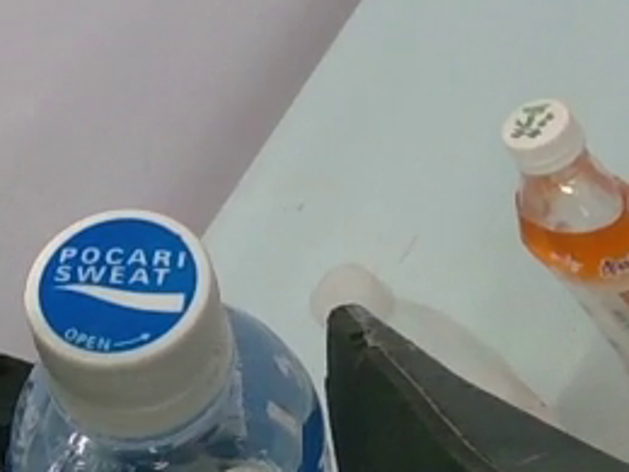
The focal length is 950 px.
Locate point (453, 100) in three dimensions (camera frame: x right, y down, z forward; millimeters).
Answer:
(111, -112, 807)

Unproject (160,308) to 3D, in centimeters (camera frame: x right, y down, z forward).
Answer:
(-2.3, 1.1, 13.9)

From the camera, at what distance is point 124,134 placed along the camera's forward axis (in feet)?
2.98

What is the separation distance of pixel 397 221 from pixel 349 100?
17.8 centimetres

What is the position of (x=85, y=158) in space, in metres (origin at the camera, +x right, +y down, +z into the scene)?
(-0.219, -0.074, 0.885)

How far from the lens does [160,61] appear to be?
917 mm

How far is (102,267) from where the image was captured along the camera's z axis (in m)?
0.14

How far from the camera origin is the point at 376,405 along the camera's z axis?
11.7 cm

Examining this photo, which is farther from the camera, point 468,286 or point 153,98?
point 153,98

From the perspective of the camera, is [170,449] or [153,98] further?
[153,98]

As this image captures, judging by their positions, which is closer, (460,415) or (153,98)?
(460,415)

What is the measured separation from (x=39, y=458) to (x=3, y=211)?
715mm

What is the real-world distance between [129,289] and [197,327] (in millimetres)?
12

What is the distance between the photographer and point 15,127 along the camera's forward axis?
32.78 inches

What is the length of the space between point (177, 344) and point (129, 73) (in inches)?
31.31

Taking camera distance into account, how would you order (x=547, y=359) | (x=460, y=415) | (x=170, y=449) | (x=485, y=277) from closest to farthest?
(x=460, y=415) < (x=170, y=449) < (x=547, y=359) < (x=485, y=277)

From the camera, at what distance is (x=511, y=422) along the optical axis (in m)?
0.10

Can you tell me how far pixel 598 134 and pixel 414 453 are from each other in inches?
24.76

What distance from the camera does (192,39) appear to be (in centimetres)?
93.5

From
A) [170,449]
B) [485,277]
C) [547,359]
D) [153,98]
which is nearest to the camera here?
[170,449]

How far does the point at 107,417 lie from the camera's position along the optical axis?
0.15 metres

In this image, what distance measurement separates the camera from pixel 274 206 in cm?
87.2

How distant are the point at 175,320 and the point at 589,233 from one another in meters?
0.32
